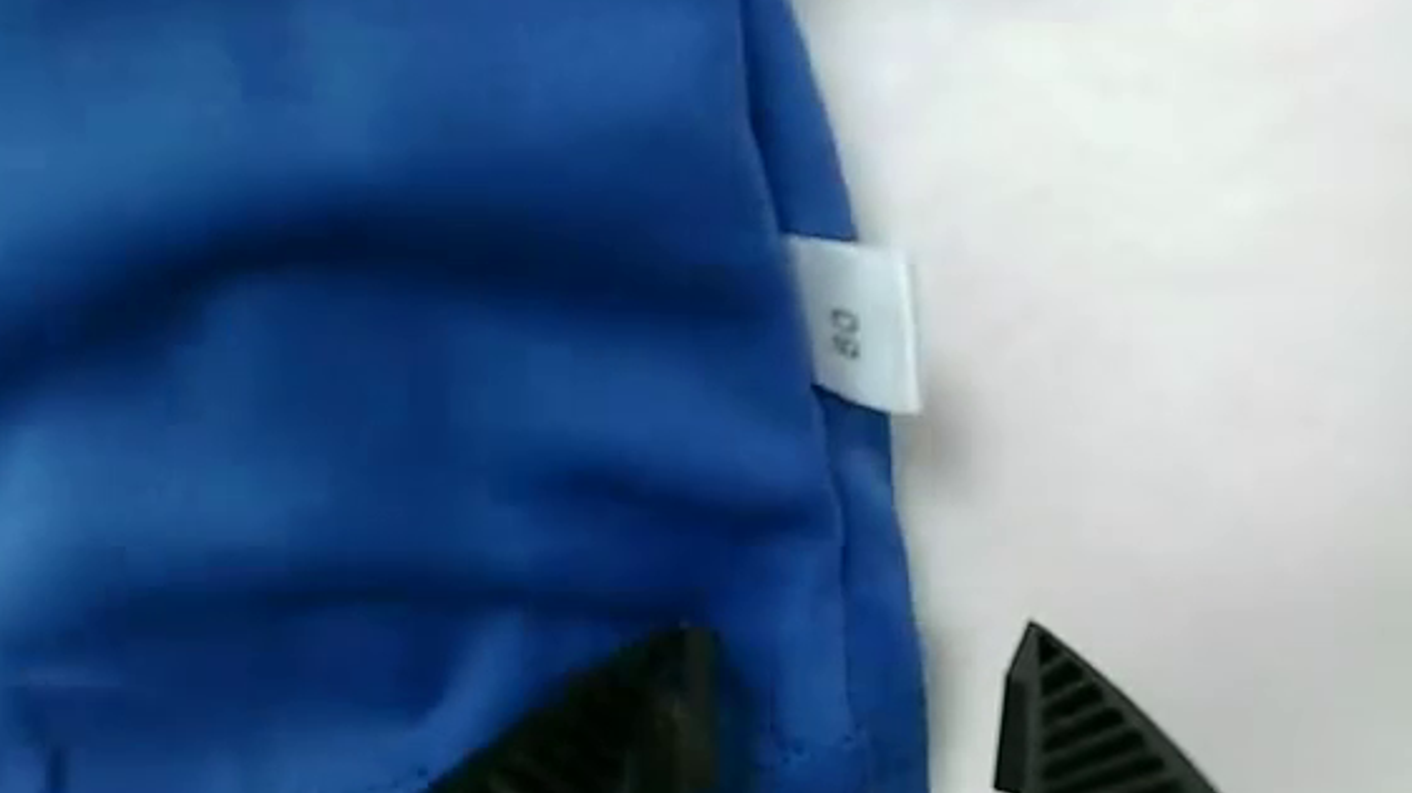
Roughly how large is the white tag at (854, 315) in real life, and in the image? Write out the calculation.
Actual size ≈ 1.8 cm
Edges: (847, 242), (863, 407)
Size in the image = √((863 - 847)² + (407 - 242)²) = 166 px
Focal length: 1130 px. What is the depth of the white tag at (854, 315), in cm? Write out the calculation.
Distance from the camera = focal length · actual size / size in the image = 1130 · 1.8 / 166 = 12.3 cm
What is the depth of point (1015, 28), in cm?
11.3
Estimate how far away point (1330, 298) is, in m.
0.119
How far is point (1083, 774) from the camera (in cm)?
10.3
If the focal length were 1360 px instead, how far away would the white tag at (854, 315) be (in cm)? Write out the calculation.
Distance from the camera = focal length · actual size / size in the image = 1360 · 1.8 / 166 = 14.7 cm
